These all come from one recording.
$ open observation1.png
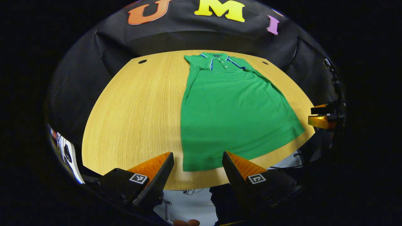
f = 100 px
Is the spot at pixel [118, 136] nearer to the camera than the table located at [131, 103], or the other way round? the spot at pixel [118, 136]
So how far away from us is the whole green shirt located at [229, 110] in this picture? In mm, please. 226 mm
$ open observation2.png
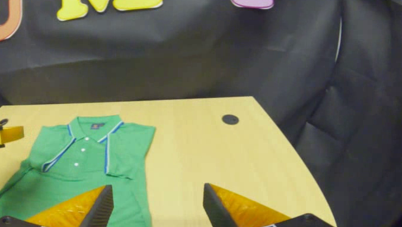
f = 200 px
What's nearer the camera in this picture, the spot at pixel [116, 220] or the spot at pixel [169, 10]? the spot at pixel [116, 220]
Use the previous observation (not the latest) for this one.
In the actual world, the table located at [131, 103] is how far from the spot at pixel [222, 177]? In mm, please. 289 mm
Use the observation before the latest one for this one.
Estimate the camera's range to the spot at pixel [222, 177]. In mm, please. 143 mm
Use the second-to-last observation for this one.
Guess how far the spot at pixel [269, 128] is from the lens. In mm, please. 200 mm
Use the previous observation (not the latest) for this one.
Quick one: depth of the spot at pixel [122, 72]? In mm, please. 344 mm
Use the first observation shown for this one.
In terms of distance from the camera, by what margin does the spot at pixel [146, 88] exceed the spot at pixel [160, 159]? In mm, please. 154 mm
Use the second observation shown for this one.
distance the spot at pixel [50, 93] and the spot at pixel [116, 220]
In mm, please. 605 mm
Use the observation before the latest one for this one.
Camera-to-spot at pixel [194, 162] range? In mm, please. 157 mm
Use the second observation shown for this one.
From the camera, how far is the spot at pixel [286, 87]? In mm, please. 741 mm
